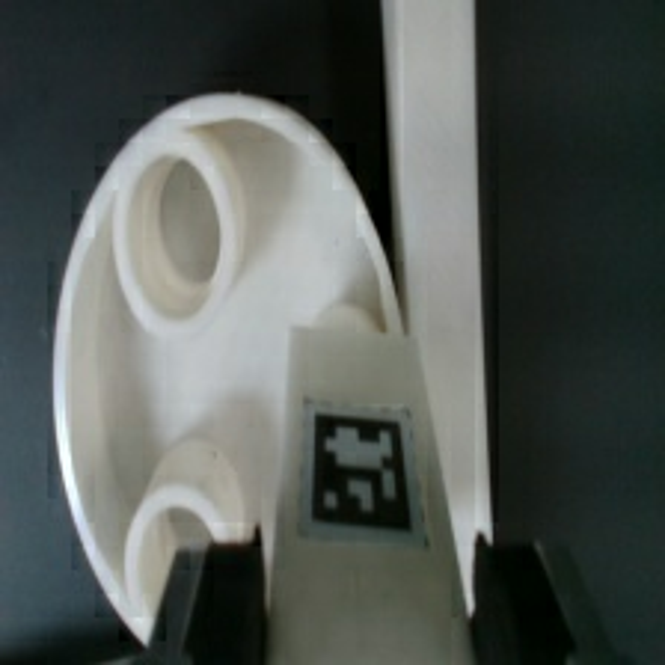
Q: Estimate the camera's range to the surface at 458,538. [cm] Digits only.
A: 14.5
Q: Checking: how far is the surface at 188,295 from my camera right now? [cm] Digits only.
A: 14.4
Q: The surface at 610,420 or the surface at 236,185, which one's closer?
A: surface at 236,185
Q: How far is the surface at 236,185 to the surface at 188,295? [cm] Digits only.
A: 2.4
Q: How far is the surface at 458,538 to the surface at 81,105? [cm] Digits only.
A: 14.4
